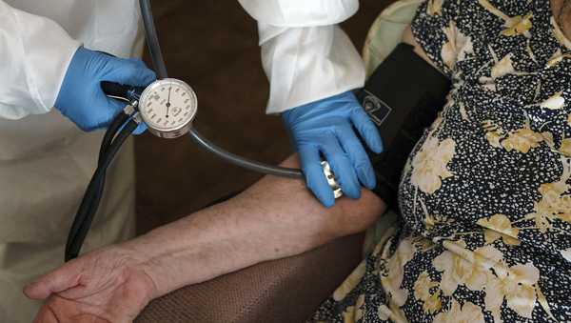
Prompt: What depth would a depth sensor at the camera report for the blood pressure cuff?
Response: 103.2 centimetres

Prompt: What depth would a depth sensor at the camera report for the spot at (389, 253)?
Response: 100.8 centimetres

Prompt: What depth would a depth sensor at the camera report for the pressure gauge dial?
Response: 87.2 centimetres

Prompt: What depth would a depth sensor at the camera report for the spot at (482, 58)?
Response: 98.6 centimetres

